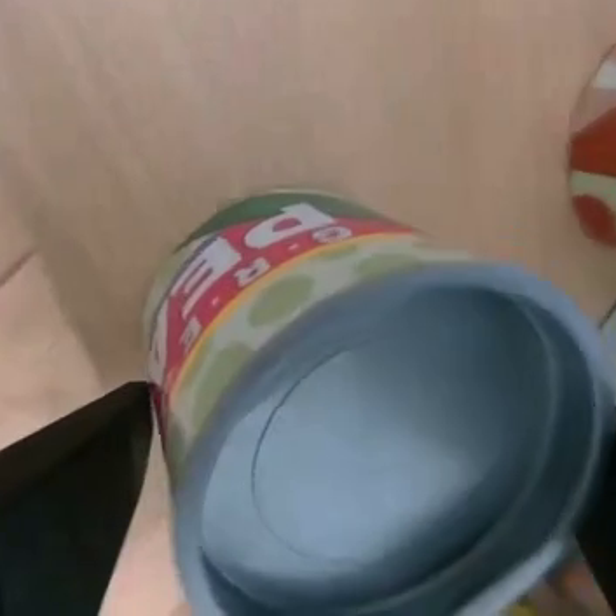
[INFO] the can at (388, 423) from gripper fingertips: 0.7 inches.
